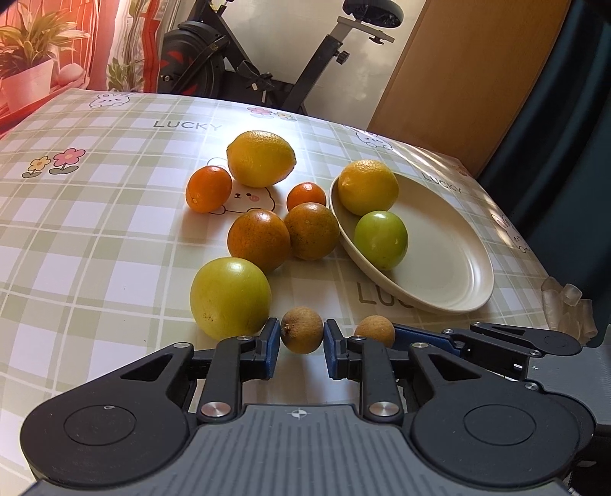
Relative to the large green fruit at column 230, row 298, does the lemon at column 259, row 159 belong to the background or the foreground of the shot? The background
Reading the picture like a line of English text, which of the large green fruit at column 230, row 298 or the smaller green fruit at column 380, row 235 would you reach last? The smaller green fruit
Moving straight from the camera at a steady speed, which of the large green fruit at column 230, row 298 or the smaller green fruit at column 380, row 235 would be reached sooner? The large green fruit
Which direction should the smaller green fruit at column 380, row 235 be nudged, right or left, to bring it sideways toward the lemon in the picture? Left
